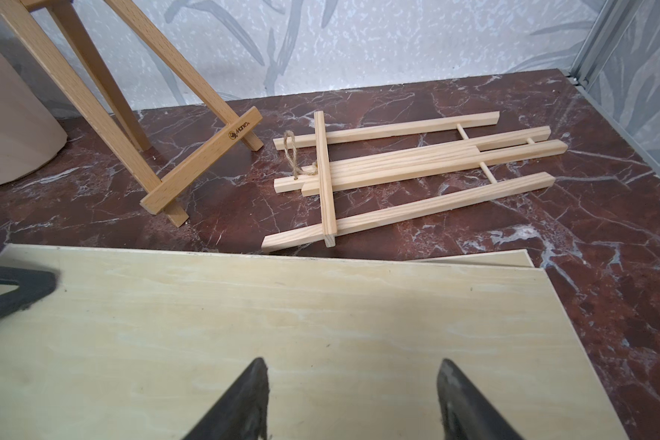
1. how far from the pale slatted easel seen at <162, 190> are the gripper tips right now
[cm]
30.9 centimetres
